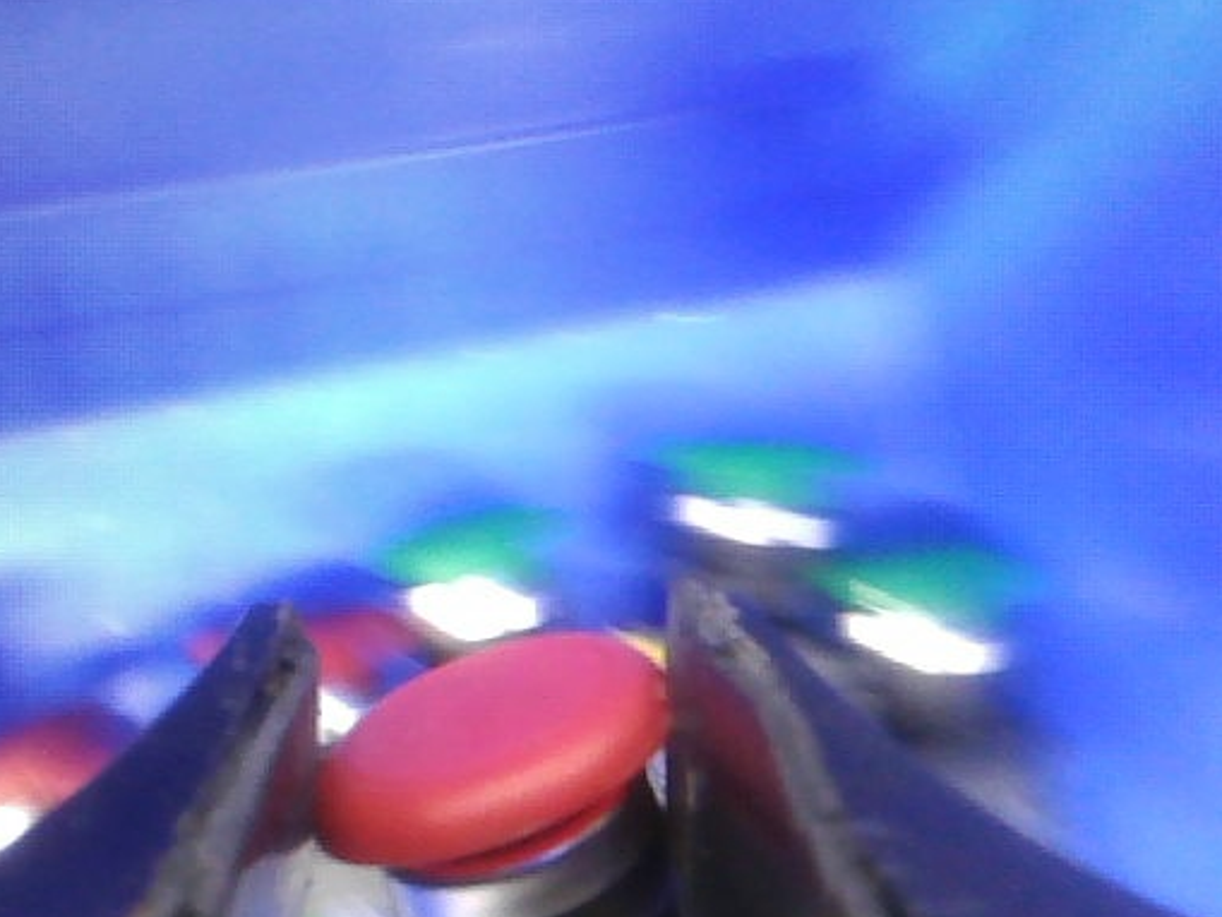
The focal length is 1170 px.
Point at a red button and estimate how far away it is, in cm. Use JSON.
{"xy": [502, 742], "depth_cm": 8.9}
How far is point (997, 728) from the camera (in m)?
0.24
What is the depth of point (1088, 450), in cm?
20.0
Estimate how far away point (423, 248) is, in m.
0.27
